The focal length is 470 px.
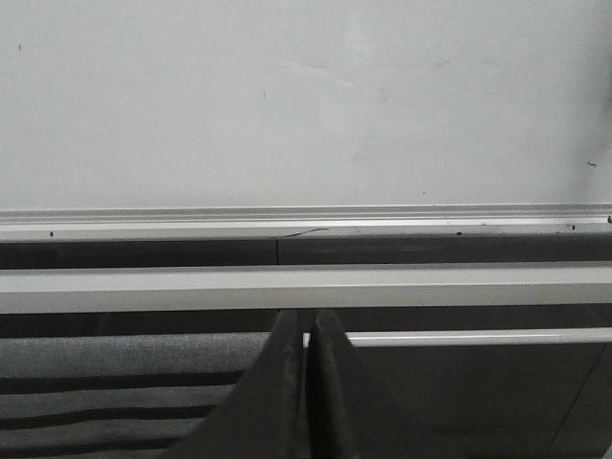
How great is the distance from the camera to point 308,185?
25.3cm

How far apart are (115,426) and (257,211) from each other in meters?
0.205

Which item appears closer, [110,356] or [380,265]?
[380,265]

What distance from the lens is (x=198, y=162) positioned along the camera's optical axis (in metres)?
0.247

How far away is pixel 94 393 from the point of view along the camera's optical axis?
318 millimetres

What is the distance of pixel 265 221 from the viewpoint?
0.254 m

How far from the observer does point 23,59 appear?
8.56 inches

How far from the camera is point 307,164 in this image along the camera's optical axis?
247mm

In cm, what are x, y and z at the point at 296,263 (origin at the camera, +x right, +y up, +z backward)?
(-0.5, -3.0, -26.2)

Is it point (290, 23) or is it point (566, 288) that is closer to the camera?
point (290, 23)

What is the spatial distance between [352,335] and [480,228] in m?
0.104

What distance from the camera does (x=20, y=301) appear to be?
0.273 meters

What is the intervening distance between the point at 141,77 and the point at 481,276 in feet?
0.684

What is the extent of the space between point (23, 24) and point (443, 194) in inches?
8.44

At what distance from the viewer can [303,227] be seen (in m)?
0.247

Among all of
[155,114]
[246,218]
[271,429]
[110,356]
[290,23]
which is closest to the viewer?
[271,429]

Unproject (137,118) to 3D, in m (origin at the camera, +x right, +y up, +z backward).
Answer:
(-0.084, 0.045, -0.234)
